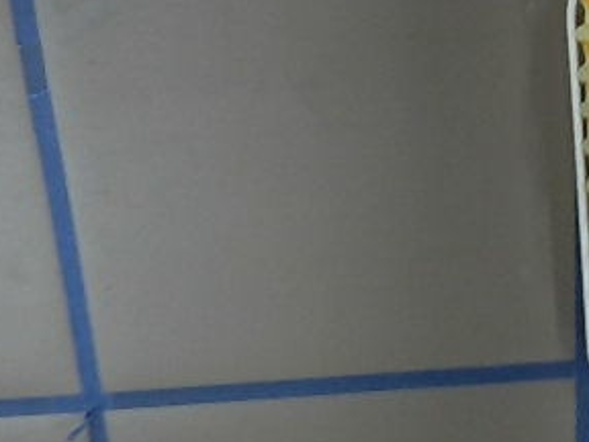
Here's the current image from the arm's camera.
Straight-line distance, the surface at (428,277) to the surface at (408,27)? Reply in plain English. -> It's about 12 centimeters.
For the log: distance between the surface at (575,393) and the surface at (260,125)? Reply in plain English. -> The distance is about 20 centimeters.
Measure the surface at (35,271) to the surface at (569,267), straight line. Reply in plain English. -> I'd say 25 centimeters.
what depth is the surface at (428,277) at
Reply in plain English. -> 44 centimeters, roughly.
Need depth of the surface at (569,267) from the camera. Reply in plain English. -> The depth is 43 centimeters.
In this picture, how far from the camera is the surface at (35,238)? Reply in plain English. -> I'd estimate 45 centimeters.
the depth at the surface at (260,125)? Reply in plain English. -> The surface at (260,125) sits about 42 centimeters away.
